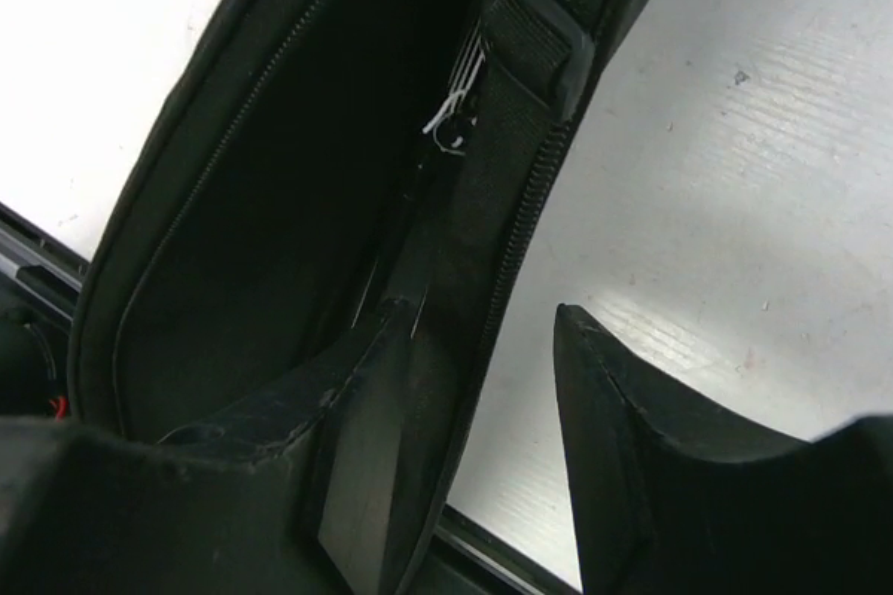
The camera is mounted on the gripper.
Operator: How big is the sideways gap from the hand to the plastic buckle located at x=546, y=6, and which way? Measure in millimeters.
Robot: It's 13 mm right.
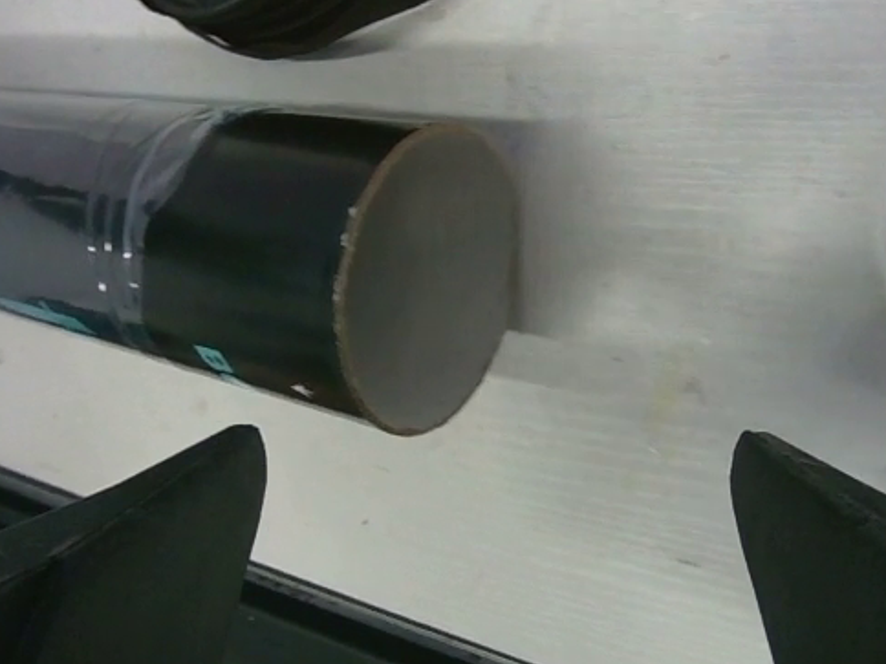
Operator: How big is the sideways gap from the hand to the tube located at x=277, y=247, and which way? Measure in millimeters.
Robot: It's 40 mm left.
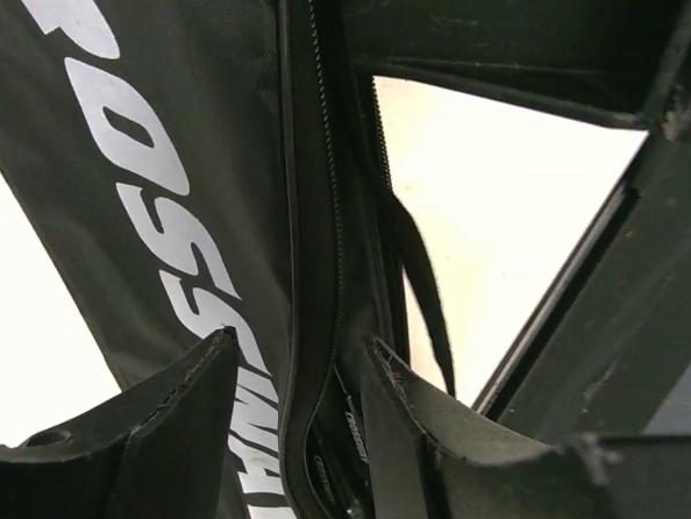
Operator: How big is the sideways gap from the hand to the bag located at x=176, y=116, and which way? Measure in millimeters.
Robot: It's 56 mm left.
